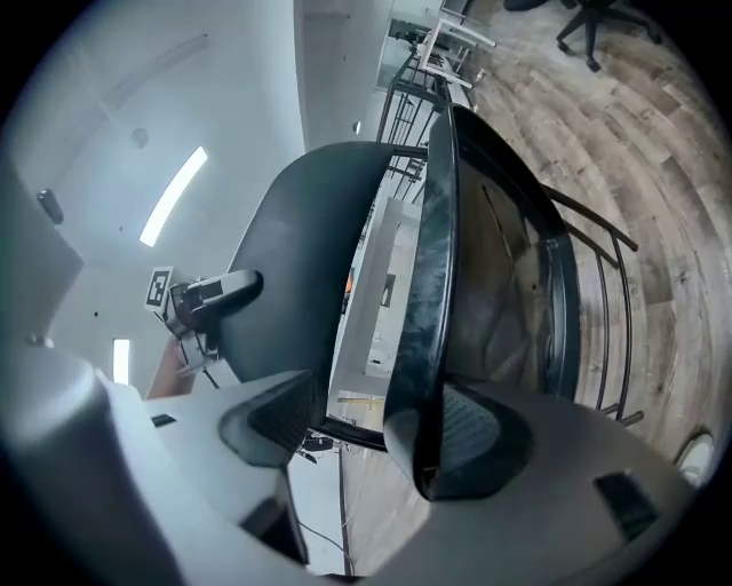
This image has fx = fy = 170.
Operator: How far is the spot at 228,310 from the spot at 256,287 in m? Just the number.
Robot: 0.049
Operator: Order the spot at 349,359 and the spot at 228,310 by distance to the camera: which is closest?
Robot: spot at 228,310
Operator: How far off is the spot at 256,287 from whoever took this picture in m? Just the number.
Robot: 0.186
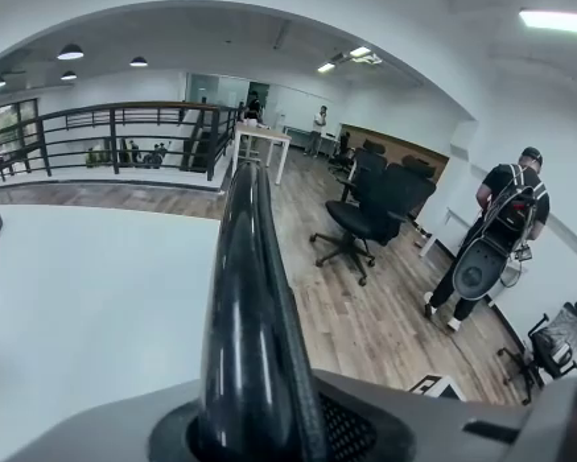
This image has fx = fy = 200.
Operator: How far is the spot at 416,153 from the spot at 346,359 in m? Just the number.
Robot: 4.363
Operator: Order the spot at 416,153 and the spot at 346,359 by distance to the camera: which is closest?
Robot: spot at 346,359
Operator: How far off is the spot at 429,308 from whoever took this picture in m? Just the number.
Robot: 1.508
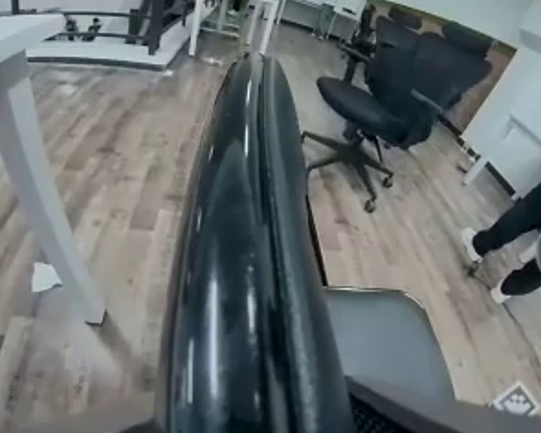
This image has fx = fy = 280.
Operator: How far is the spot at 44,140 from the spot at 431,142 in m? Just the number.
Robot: 3.354
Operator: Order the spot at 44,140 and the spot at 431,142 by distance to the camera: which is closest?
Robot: spot at 44,140
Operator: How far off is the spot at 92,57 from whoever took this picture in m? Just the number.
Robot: 1.974
